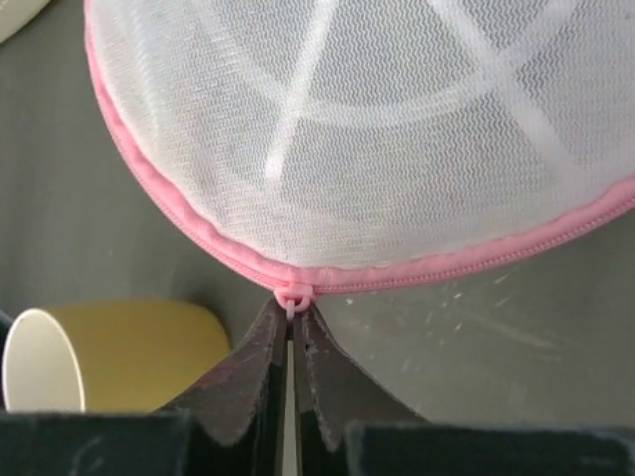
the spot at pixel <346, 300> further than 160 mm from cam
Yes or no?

yes

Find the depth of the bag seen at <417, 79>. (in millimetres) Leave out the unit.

105

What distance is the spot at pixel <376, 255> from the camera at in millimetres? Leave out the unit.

122

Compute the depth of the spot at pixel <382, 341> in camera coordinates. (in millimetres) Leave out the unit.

263

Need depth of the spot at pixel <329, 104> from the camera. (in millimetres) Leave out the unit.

111

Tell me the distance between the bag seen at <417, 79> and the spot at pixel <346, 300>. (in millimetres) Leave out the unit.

180

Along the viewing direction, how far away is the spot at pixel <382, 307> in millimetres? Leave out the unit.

262

